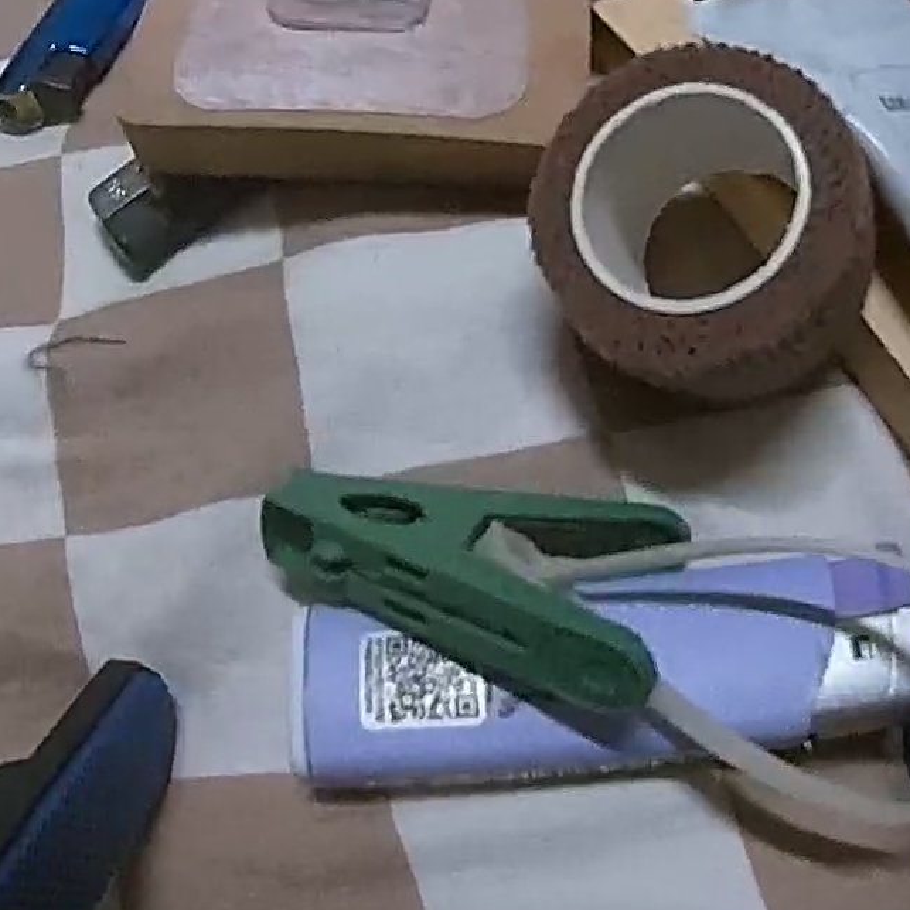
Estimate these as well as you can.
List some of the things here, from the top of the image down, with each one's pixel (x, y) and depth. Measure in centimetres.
1. brown bandage roll: [661, 123]; 10.3 cm
2. green plastic clip: [404, 555]; 9.4 cm

